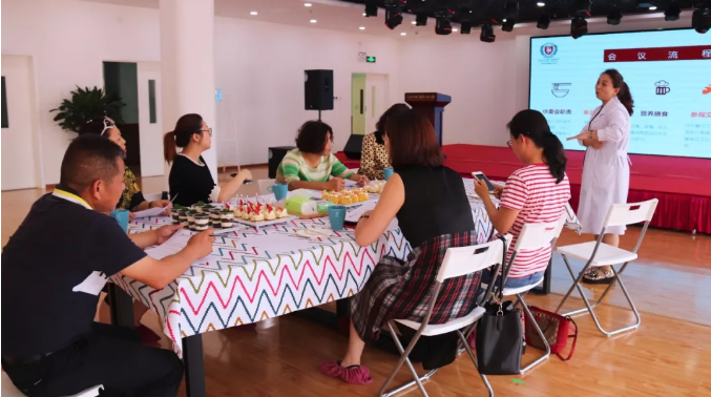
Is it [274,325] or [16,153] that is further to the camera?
[16,153]

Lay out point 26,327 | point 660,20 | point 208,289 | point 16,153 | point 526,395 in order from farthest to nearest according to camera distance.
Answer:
point 660,20, point 16,153, point 526,395, point 208,289, point 26,327

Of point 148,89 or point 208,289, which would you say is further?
point 148,89

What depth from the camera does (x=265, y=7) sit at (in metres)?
10.6

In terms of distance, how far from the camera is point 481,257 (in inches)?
100

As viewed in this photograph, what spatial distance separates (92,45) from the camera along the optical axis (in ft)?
32.4

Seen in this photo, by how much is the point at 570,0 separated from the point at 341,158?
4.62 metres

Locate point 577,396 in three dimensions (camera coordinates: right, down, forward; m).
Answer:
(1.04, 0.93, 2.92)

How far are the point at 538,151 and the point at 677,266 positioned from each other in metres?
2.92

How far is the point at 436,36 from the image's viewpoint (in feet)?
48.6

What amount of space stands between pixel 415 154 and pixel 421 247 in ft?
1.30

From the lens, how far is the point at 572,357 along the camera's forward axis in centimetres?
337

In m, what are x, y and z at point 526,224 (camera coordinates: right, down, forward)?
(0.80, 0.12, 2.90)

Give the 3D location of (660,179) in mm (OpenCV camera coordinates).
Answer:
(3585, -229, 7297)

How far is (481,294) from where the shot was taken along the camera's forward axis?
2945mm

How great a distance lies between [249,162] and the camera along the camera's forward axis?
41.5 feet

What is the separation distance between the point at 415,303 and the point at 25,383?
1.46 m

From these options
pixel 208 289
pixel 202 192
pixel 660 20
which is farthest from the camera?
pixel 660 20

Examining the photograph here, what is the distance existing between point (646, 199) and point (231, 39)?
26.7 feet

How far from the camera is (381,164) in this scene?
4.80m

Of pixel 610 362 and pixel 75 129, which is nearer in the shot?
pixel 610 362

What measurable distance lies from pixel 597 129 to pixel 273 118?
8.92m

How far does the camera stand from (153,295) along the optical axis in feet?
7.32
